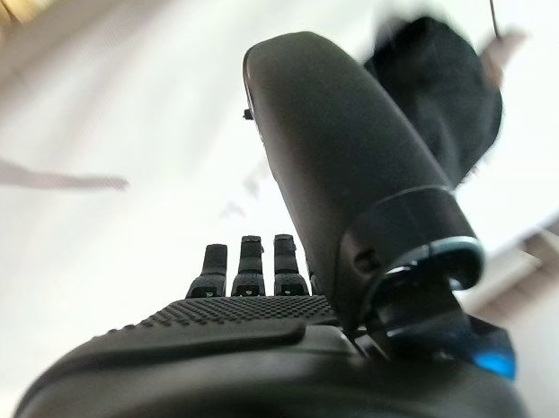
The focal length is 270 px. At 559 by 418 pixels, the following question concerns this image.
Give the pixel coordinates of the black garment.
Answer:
[439,91]

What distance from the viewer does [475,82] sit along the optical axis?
0.355 meters

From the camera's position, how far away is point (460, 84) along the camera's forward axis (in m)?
0.351

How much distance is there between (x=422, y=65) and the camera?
332 mm

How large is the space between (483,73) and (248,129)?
1.016 ft

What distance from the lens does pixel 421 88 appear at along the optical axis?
0.346 metres

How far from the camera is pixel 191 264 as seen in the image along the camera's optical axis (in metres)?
0.411

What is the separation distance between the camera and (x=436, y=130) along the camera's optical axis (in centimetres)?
37.4

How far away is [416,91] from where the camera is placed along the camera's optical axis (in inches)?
13.68

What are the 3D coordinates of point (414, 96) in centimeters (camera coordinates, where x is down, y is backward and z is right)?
(-14.3, -35.0, 17.1)

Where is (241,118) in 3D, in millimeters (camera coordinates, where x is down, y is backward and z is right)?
(-112, -337, -47)

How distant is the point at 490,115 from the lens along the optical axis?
381mm

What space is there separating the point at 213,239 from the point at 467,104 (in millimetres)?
388
